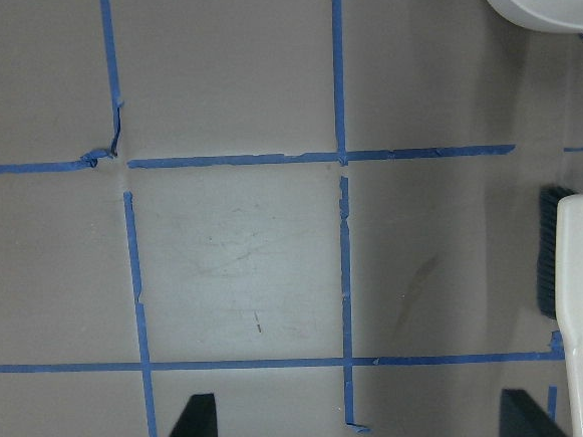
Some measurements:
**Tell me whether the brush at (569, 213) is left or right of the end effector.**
right

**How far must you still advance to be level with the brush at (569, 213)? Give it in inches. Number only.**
11.9

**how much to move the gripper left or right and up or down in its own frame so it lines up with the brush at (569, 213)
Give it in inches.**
right by 9.0 and up by 1.9

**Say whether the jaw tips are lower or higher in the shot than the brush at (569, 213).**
lower

